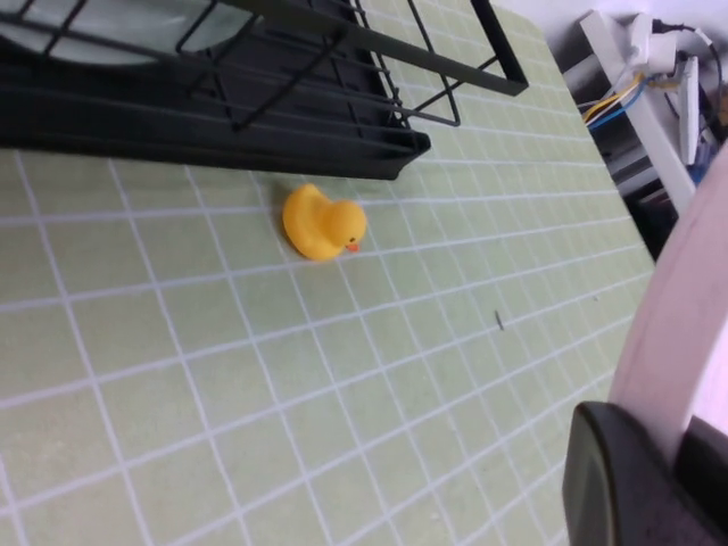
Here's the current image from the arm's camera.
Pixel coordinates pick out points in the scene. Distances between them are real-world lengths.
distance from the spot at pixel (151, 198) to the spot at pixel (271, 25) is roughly 187 mm
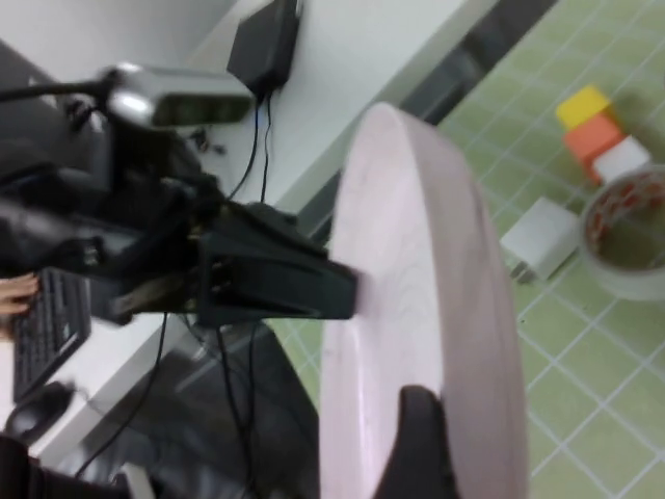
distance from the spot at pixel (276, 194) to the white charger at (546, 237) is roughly 370 mm
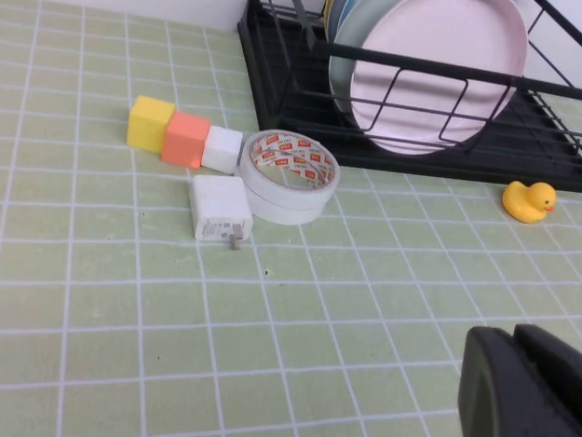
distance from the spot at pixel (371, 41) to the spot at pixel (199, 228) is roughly 256 mm
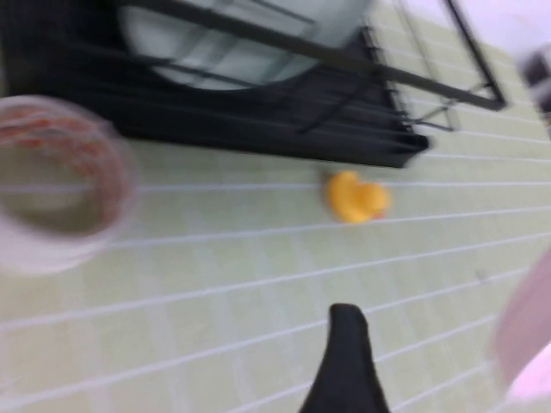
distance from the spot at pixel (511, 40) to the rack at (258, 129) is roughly 878 mm
